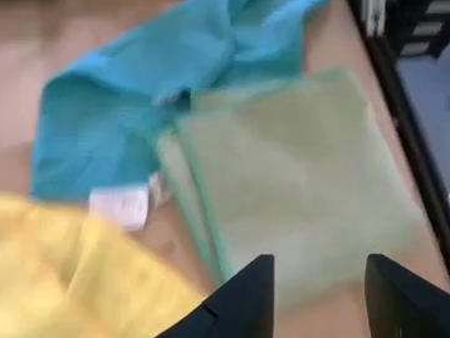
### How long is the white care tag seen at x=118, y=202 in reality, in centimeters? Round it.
5 centimeters

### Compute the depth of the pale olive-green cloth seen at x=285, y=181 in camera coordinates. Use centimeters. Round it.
39 centimeters

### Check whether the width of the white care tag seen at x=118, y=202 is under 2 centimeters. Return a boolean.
false

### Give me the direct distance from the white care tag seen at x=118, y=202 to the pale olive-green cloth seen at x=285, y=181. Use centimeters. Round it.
15 centimeters

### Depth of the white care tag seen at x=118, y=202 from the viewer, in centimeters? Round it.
35 centimeters

